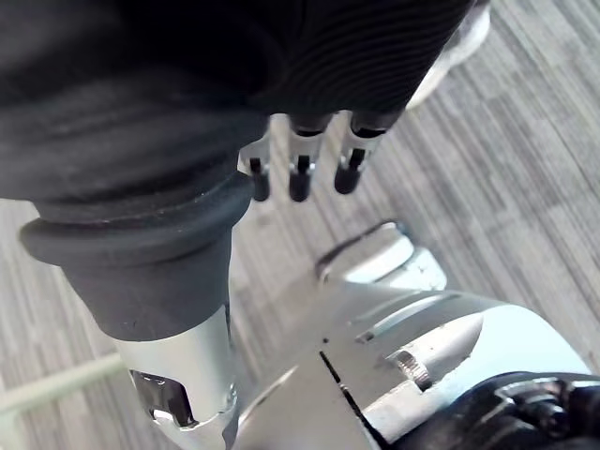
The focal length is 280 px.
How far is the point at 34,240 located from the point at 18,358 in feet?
3.549

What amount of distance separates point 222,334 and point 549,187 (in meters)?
0.630

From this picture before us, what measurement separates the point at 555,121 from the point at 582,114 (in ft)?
0.150

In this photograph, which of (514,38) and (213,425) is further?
(514,38)

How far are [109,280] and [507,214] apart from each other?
61.6 cm

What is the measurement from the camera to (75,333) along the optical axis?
0.739 m

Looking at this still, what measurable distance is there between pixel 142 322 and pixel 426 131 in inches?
24.11

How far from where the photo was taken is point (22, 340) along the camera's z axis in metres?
0.788

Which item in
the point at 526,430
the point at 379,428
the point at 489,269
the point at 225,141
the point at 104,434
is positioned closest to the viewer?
the point at 225,141

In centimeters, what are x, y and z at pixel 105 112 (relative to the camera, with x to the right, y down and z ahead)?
(-2.8, -1.8, 4.2)

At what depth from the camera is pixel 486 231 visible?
0.512m

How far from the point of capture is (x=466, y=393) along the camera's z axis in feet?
0.430

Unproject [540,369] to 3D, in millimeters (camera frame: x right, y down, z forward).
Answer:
(120, 64, 135)

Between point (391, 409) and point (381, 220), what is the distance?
0.458 meters

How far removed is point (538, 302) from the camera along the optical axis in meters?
0.481

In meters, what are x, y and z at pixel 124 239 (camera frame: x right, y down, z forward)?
(-0.036, 0.001, 0.060)

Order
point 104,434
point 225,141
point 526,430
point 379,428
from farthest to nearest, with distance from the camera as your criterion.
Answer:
point 104,434 > point 379,428 > point 526,430 > point 225,141

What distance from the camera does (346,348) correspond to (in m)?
0.197

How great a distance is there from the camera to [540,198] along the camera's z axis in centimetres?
49.6

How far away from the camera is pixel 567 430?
102 millimetres

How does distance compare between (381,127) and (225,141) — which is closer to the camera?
(225,141)

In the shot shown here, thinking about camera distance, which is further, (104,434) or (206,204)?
(104,434)

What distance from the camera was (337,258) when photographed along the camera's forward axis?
573mm
